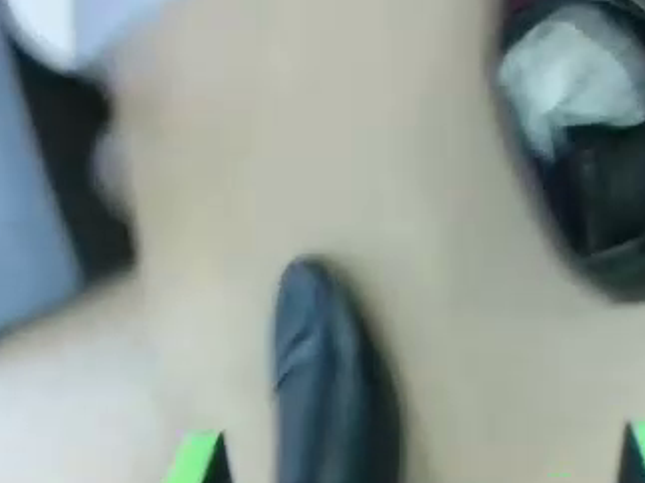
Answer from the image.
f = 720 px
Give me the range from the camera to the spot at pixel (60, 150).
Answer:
544 mm.
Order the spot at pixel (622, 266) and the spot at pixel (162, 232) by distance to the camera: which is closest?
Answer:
The spot at pixel (622, 266).
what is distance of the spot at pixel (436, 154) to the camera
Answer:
410 mm.
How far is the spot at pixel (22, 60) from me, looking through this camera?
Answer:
530 mm.
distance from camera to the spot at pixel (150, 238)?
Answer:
566 mm.
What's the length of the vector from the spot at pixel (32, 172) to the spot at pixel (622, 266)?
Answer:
438 mm.
